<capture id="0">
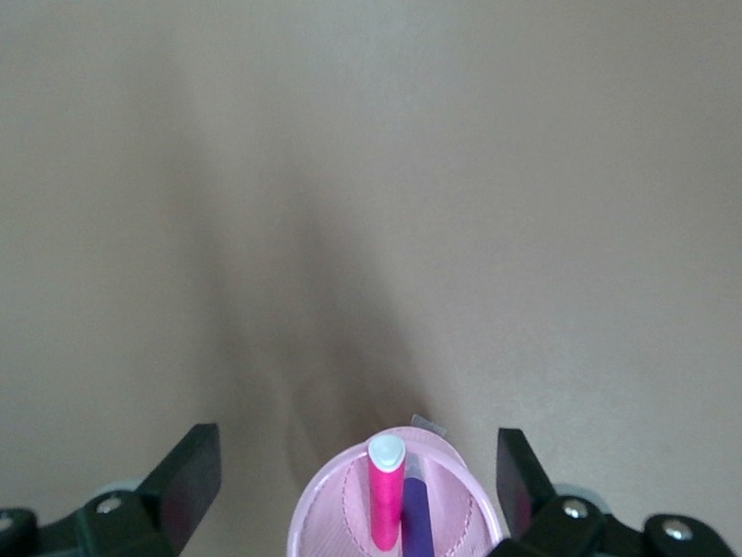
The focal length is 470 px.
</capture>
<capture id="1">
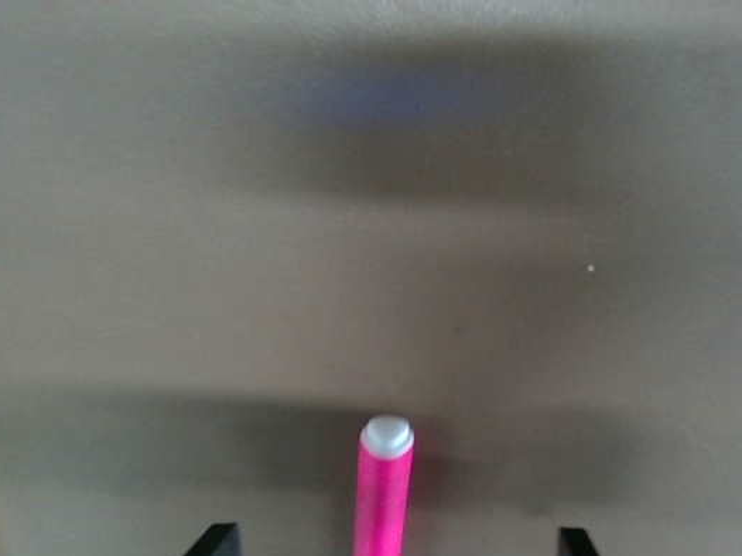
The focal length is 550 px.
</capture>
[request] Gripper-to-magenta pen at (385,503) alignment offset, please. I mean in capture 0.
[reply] right 0.8cm / down 4.6cm
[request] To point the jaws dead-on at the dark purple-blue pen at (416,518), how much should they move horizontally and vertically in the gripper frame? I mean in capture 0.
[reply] right 2.2cm / down 6.1cm
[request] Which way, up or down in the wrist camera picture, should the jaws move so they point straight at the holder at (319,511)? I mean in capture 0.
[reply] down
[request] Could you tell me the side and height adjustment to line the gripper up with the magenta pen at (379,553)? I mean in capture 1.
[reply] left 0.9cm / down 1.2cm
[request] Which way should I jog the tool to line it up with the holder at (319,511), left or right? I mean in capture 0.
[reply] left
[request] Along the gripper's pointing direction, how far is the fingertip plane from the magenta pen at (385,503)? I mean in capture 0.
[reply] 3.2cm
